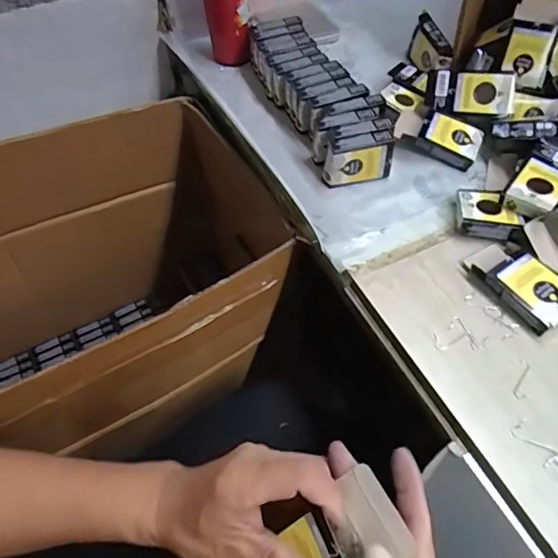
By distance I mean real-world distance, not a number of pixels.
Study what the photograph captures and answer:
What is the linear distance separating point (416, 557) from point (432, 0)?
0.978 metres

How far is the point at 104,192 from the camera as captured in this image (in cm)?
78.3

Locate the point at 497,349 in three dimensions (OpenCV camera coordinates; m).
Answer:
(0.191, 0.061, 0.440)

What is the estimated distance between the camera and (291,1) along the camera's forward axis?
80.0cm

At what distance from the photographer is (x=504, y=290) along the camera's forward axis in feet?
1.500

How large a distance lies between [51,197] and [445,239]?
57.2 cm

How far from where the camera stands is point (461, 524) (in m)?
0.419

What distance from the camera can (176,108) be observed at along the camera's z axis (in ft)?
2.357

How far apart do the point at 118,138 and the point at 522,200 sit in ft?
1.793

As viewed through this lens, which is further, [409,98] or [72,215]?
[72,215]

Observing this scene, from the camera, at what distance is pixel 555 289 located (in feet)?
1.461

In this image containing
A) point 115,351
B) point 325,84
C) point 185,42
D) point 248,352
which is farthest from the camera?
point 185,42

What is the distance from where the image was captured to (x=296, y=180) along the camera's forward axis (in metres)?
0.568

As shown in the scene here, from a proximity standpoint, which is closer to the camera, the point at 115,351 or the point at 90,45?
the point at 115,351

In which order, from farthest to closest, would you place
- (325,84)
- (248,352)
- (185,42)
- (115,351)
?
(185,42), (248,352), (325,84), (115,351)

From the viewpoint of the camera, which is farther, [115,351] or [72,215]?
[72,215]

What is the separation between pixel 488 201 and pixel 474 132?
9.9 cm

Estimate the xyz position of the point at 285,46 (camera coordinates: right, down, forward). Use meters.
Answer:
(0.008, -0.313, 0.651)

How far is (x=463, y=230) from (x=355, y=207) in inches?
4.57

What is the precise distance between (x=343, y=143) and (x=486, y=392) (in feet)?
0.914

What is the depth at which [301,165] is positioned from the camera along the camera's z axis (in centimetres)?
58.6

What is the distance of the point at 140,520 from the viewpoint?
34.1 centimetres

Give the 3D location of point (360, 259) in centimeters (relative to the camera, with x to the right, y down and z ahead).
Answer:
(8.2, -2.0, 50.4)
